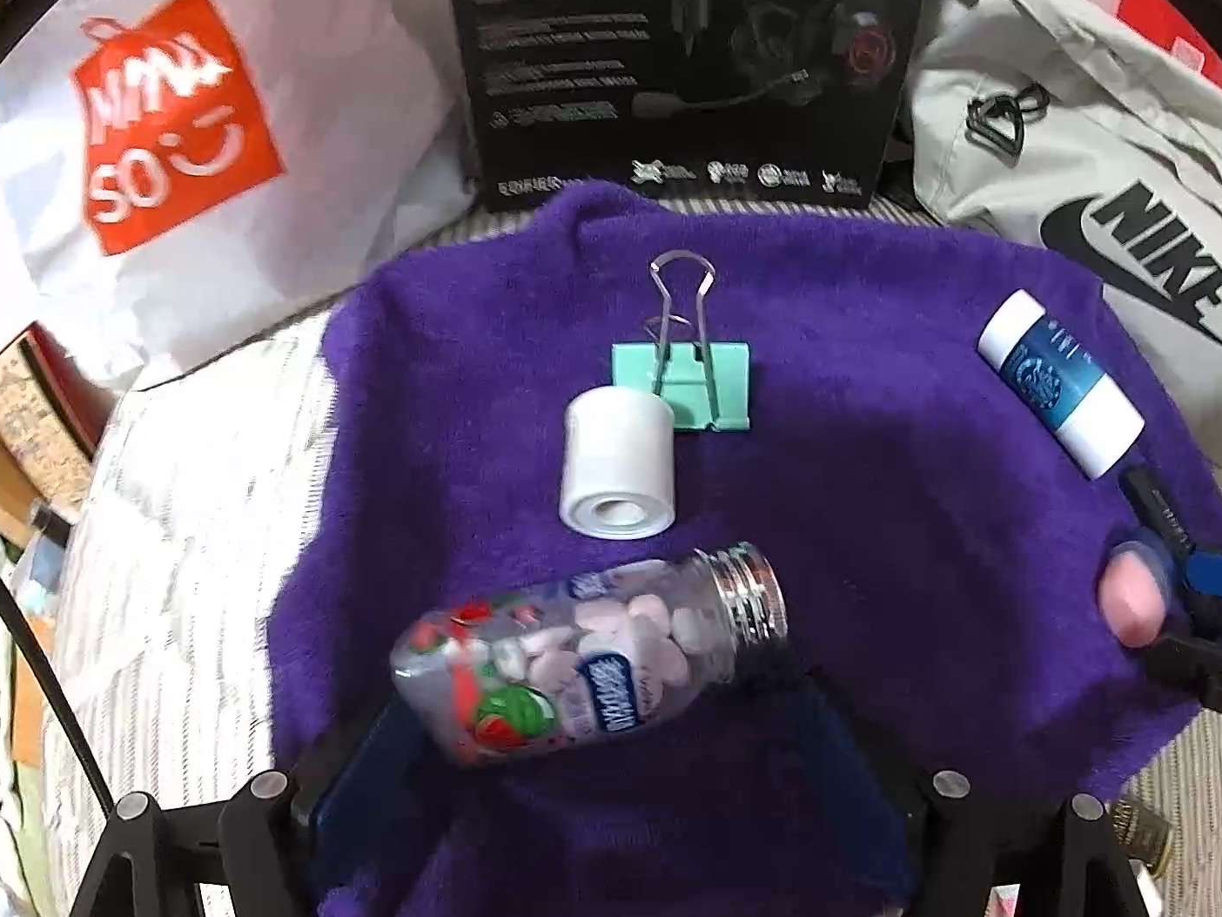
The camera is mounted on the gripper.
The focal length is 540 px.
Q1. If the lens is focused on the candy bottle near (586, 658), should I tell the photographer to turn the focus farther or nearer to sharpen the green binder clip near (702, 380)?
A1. farther

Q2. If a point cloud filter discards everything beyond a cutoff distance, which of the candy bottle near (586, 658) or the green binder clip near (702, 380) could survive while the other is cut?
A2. the candy bottle

